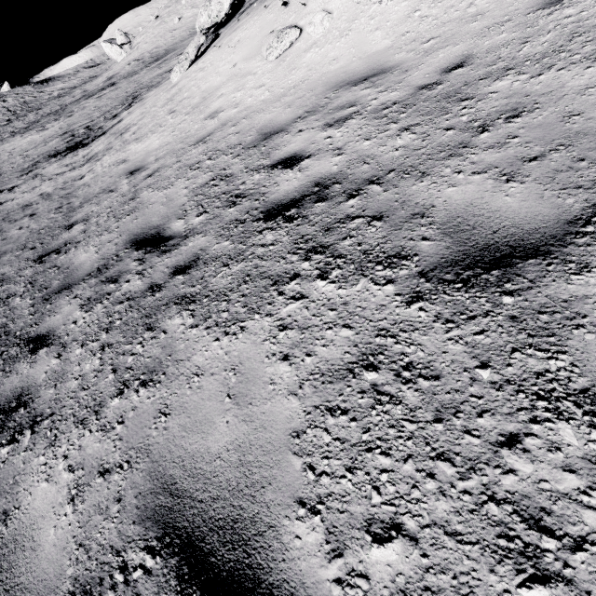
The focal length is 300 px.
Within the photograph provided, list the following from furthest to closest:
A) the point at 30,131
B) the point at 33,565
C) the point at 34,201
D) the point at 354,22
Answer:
the point at 30,131 → the point at 34,201 → the point at 354,22 → the point at 33,565

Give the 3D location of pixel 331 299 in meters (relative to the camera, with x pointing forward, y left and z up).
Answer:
(2.35, -0.27, -0.01)

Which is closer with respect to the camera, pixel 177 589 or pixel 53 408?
pixel 177 589

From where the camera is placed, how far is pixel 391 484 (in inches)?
60.4

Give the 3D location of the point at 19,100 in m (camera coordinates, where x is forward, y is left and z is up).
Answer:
(49.25, 46.09, 32.71)

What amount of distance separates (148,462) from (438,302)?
2.33 meters

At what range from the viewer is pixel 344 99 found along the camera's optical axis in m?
4.45

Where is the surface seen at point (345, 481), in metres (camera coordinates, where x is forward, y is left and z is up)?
(1.62, -0.26, -1.00)

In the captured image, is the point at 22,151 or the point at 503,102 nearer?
the point at 503,102

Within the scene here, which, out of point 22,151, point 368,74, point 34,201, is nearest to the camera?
point 368,74

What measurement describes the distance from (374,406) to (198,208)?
3845mm

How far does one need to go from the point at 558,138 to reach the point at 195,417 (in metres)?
3.61

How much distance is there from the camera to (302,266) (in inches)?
106

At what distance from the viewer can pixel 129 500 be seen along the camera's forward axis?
203 centimetres

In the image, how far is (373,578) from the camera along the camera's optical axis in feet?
4.47

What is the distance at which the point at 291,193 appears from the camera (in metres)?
3.61

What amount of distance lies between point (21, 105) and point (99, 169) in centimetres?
5911

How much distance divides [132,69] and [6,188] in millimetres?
23386

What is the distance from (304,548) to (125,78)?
37.6 meters

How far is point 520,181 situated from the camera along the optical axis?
231cm

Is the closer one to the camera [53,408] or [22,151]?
[53,408]

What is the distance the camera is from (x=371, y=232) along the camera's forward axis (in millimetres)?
2605

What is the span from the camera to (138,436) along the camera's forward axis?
7.58 ft
